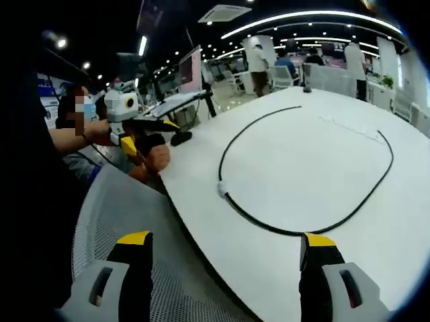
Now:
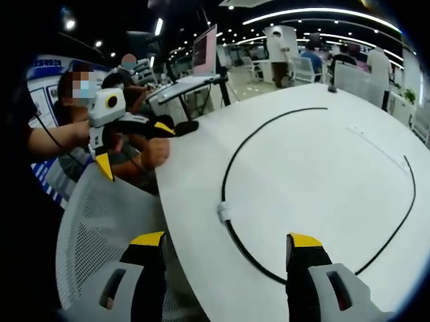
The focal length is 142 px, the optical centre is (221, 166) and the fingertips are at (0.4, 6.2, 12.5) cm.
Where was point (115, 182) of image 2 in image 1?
[129, 180]
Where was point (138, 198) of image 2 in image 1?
[149, 195]
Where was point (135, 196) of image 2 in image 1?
[146, 194]
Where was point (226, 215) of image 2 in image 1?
[225, 190]
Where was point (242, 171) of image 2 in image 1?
[234, 162]
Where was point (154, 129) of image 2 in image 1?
[164, 125]
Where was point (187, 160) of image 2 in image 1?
[186, 160]
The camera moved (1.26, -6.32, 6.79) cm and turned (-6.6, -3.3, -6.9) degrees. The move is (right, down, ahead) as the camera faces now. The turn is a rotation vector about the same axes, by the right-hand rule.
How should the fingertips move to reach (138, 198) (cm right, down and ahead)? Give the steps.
In image 1: (149, 195)
Lens distortion: too large to triangulate
Estimated depth ≈ 26.8 cm
Right of the camera ≈ -18.3 cm
Down from the camera ≈ 6.9 cm
Offset = (right, down, depth) − fingertips = (-18.3, 6.9, 26.8) − (0.4, 6.2, 12.5) = (-18.7, 0.7, 14.3) cm
Between the fingers? no
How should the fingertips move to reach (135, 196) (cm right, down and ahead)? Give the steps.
In image 1: (146, 194)
Lens distortion: too large to triangulate
Estimated depth ≈ 26.4 cm
Right of the camera ≈ -18.7 cm
Down from the camera ≈ 6.6 cm
Offset = (right, down, depth) − fingertips = (-18.7, 6.6, 26.4) − (0.4, 6.2, 12.5) = (-19.1, 0.4, 13.9) cm
Between the fingers? no
